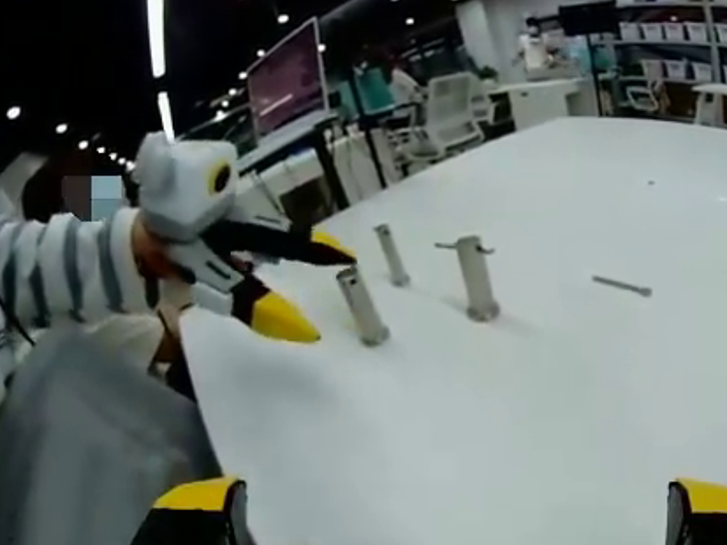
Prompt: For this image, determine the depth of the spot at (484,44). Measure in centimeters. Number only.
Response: 483.1

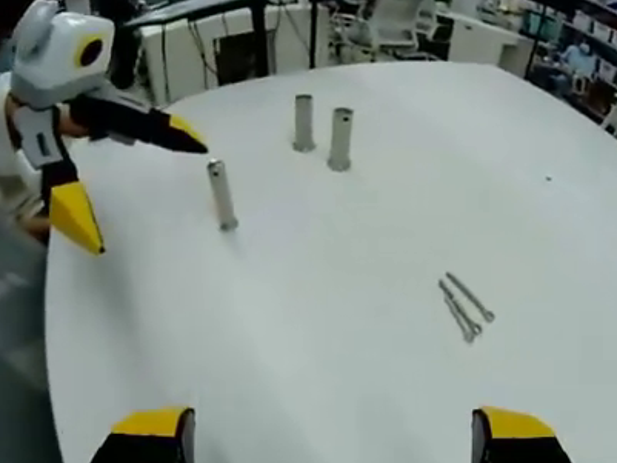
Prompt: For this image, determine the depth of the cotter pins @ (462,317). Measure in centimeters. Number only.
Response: 21.3

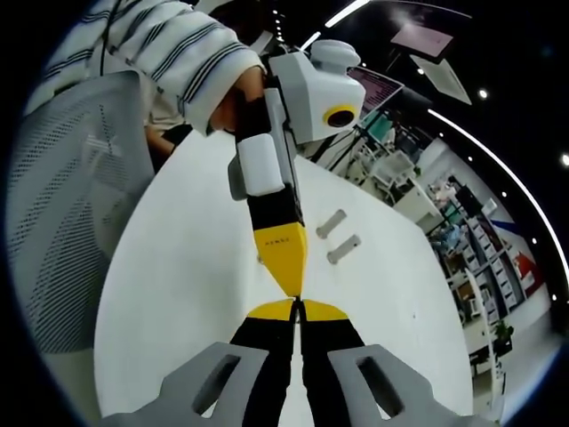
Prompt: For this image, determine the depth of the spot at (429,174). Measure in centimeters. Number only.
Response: 433.7

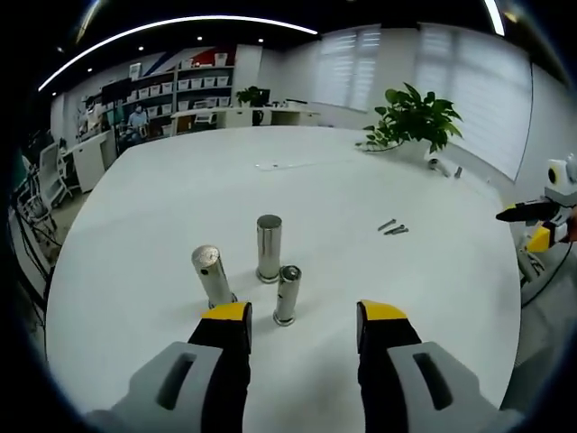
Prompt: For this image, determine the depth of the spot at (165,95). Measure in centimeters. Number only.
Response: 290.9

